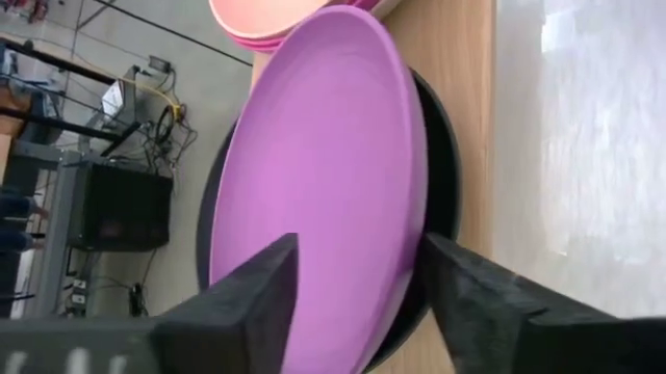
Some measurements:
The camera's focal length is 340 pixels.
- How much extra distance from the camera does the point at (x=47, y=61) have compared with the point at (x=297, y=165) (meters)?
= 1.921
- the depth at the point at (x=456, y=17) (meters)?
= 0.183
- Which of the two, the point at (x=180, y=45) or the point at (x=220, y=238), is further from the camera?
= point at (x=180, y=45)
- What distance is the point at (x=67, y=132) from the camera at (meters)?
= 2.319
- Quick one: depth of the point at (x=629, y=58) (meters)?
= 0.250
